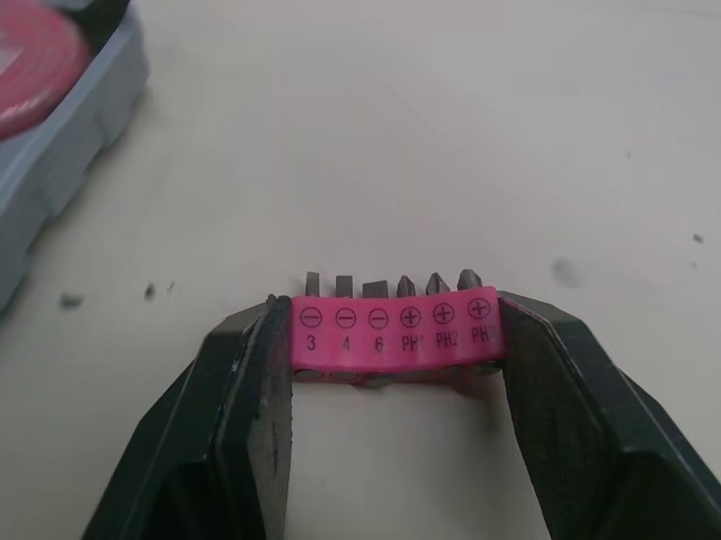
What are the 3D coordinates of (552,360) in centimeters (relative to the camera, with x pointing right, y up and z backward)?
(3.1, -1.4, -7.0)

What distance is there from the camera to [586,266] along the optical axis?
0.11 meters

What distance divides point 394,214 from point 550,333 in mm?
59

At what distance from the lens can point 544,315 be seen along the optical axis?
7.8cm

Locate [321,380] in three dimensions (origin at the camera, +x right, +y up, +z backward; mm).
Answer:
(-8, -23, -97)

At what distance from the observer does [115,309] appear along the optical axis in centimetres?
10.4

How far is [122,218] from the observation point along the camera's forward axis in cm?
11.9

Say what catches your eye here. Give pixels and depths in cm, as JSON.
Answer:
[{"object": "pink bit holder", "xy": [394, 339], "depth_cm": 9.6}]

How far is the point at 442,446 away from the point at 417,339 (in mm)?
22

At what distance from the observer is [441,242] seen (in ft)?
0.37

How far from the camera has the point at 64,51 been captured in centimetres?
11.2

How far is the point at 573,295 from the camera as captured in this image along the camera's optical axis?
0.11 metres

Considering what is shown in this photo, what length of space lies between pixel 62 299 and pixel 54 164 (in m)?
0.03

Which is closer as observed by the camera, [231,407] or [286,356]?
[231,407]

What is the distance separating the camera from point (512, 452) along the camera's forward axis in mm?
89

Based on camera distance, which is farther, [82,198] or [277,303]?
[82,198]

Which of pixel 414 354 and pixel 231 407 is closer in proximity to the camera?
pixel 231 407

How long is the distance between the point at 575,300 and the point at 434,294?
0.114ft
